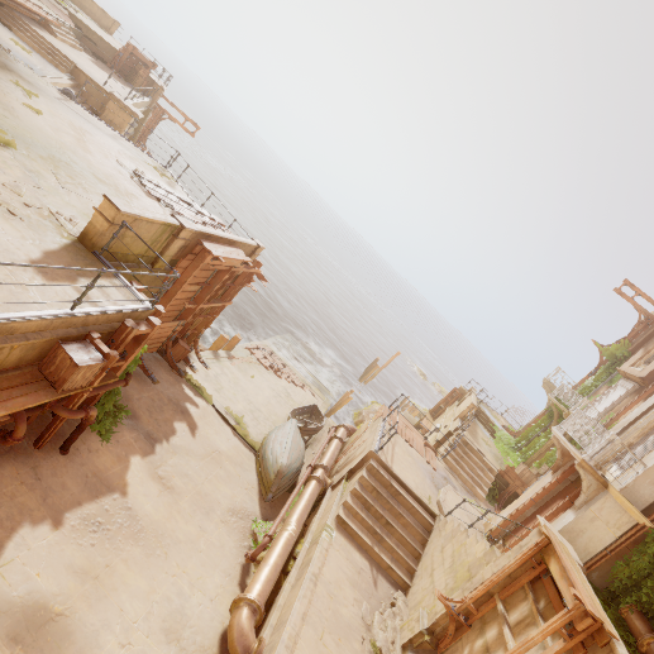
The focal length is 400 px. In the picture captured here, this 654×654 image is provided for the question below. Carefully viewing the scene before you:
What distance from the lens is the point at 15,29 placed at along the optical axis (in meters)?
18.9

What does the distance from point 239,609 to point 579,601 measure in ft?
20.8

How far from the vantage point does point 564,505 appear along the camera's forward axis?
1210cm

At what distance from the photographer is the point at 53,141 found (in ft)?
41.1

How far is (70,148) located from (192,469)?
1042 cm

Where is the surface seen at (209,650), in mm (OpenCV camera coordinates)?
(-2228, 6195, 7774)

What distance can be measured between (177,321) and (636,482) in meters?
15.1

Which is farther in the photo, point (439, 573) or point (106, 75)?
point (106, 75)

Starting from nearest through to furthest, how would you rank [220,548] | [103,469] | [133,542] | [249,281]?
1. [133,542]
2. [103,469]
3. [220,548]
4. [249,281]

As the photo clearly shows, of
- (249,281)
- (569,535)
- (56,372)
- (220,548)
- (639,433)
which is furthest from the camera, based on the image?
(249,281)

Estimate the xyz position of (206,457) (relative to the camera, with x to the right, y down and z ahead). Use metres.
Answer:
(-3.65, 4.01, 12.57)

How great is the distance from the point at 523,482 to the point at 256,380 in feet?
47.5

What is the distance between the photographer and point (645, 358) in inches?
869

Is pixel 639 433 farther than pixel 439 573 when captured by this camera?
Yes

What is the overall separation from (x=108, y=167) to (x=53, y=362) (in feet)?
32.0

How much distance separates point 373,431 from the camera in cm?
1550

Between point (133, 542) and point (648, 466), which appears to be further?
point (648, 466)

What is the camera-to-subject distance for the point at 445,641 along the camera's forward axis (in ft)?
28.0

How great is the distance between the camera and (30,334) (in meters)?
6.54

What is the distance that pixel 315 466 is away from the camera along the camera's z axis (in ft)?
48.3

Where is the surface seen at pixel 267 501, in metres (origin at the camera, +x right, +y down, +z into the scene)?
(-1.84, 5.50, 12.76)

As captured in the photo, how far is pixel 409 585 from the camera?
1116 cm

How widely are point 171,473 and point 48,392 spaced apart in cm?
485
